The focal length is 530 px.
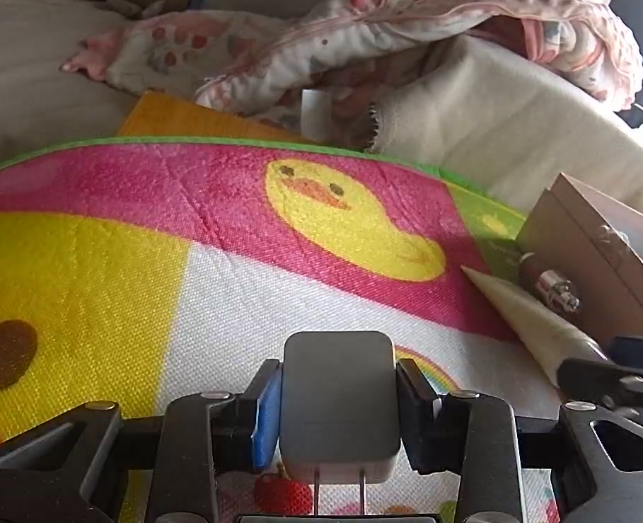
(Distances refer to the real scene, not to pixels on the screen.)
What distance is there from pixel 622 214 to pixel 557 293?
6.33 inches

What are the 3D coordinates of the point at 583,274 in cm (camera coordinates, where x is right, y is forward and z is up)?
(16.8, 31.2, -1.0)

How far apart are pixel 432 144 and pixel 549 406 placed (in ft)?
0.941

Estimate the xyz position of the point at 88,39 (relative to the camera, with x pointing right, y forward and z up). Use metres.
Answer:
(-0.304, 0.597, 0.284)

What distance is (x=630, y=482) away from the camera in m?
0.065

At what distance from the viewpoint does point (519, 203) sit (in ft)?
1.660

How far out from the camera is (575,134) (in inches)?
18.47

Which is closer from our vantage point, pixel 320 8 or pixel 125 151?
pixel 125 151

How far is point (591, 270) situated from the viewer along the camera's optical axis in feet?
1.006

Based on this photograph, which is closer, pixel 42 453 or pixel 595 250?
pixel 42 453

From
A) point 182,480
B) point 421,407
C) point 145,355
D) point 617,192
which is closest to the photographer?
point 182,480

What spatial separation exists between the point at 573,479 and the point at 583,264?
27.3 centimetres

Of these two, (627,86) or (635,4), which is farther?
(635,4)

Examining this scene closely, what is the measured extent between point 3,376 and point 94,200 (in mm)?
111

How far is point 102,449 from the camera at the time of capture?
7.8 centimetres

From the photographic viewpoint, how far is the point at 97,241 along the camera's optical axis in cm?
20.5

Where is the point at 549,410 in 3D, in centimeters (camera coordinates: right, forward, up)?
(11.2, 23.8, -7.5)

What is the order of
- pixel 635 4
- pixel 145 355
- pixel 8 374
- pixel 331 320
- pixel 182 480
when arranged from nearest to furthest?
1. pixel 182 480
2. pixel 8 374
3. pixel 145 355
4. pixel 331 320
5. pixel 635 4

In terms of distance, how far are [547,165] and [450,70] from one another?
14.5 cm

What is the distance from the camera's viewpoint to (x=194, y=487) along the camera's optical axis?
0.071 metres

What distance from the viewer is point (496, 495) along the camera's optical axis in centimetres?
6.9

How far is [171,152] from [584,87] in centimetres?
47.9

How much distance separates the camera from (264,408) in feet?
0.359
